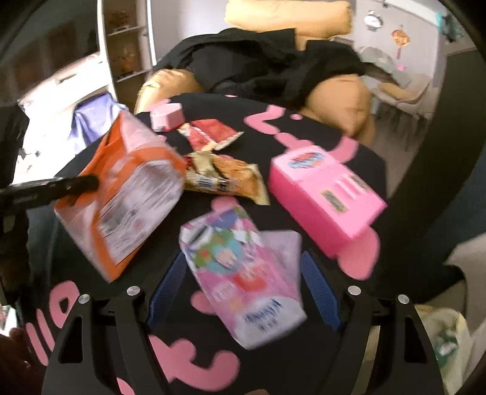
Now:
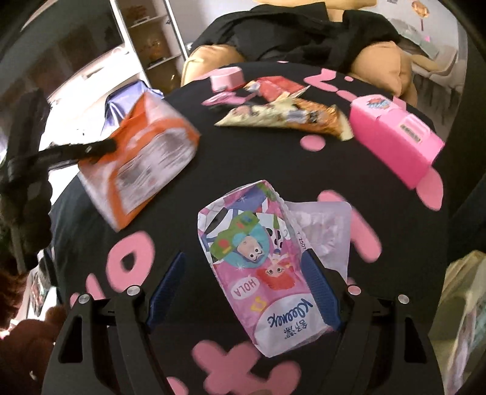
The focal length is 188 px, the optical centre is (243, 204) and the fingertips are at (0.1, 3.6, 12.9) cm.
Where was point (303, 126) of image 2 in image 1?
[214, 192]
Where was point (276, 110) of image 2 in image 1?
[192, 170]
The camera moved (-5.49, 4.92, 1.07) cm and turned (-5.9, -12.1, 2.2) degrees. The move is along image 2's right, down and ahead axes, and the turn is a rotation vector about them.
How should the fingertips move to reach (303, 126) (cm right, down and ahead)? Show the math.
In image 1: (214, 192)
Lens distortion: too large to triangulate
Depth ≈ 18.8 cm
Right of the camera ≈ 6.7 cm
Down from the camera ≈ -8.6 cm
From the fingertips = (right, down, depth) - fingertips = (6.7, -8.6, 18.8) - (0.1, 3.6, 12.9) = (6.6, -12.2, 5.9) cm
Between the fingers? no
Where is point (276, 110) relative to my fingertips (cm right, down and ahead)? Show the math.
In image 1: (192, 170)
Lens distortion: too large to triangulate
Depth ≈ 18.8 cm
Right of the camera ≈ 3.7 cm
Down from the camera ≈ -10.5 cm
From the fingertips = (right, down, depth) - fingertips = (3.7, -10.5, 18.8) - (0.1, 3.6, 12.9) = (3.6, -14.1, 5.9) cm
Between the fingers? no
